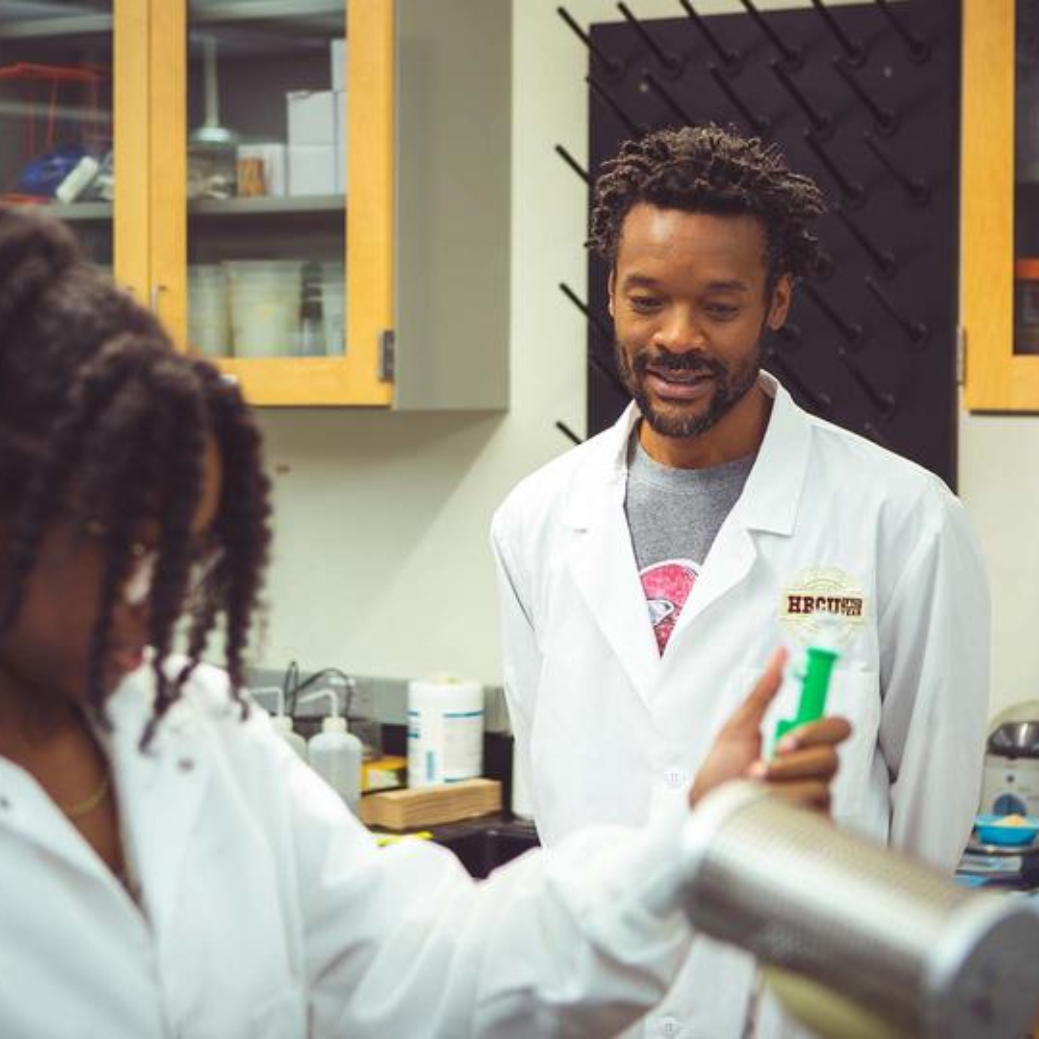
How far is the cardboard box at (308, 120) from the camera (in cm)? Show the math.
Opposite edges: (310, 90), (310, 145)
Real span ≈ 8.3 cm
Span in pixels = 145 - 90 = 55 px
Focal length ≈ 2090 px
Depth = focal length * real span / span in pixels = 2090 * 8.3 / 55 = 315.4 cm
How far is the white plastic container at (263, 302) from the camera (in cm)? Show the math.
Opposite edges: (263, 259), (263, 358)
Real span ≈ 15.1 cm
Span in pixels = 358 - 259 = 99 px
Depth = focal length * real span / span in pixels = 2090 * 15.1 / 99 = 318.8 cm
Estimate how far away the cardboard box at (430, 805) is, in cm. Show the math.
Opposite edges: (358, 816), (502, 796)
Real span ≈ 21.5 cm
Span in pixels = sqrt((502 - 358)^2 + (816 - 796)^2) = 145 px
Depth = focal length * real span / span in pixels = 2090 * 21.5 / 145 = 309.9 cm
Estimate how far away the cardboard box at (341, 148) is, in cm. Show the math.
Opposite edges: (340, 89), (340, 194)
Real span ≈ 15.8 cm
Span in pixels = 194 - 89 = 105 px
Depth = focal length * real span / span in pixels = 2090 * 15.8 / 105 = 314.5 cm
